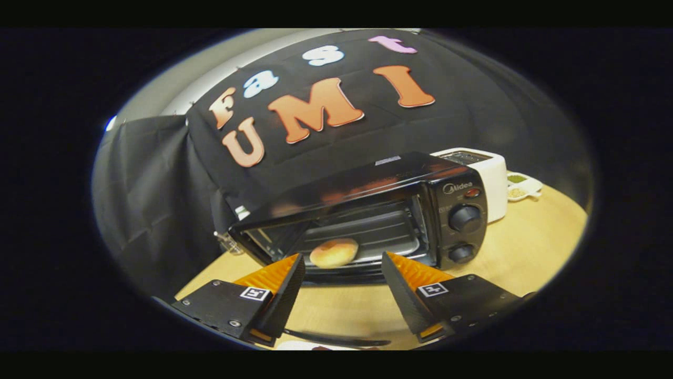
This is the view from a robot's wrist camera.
- nearer of pixel (378, 98) and pixel (226, 203): Pixel (378, 98).
- Euclidean pixel (226, 203)–pixel (269, 218): 1.13 m.
- depth at pixel (269, 218): 0.21 m.
- pixel (262, 233) range from camera: 0.28 m.
- pixel (448, 188) range from camera: 0.13 m.
- pixel (437, 273) distance to camera: 0.09 m.
- Distance (pixel (437, 273), pixel (448, 188)): 0.09 m.
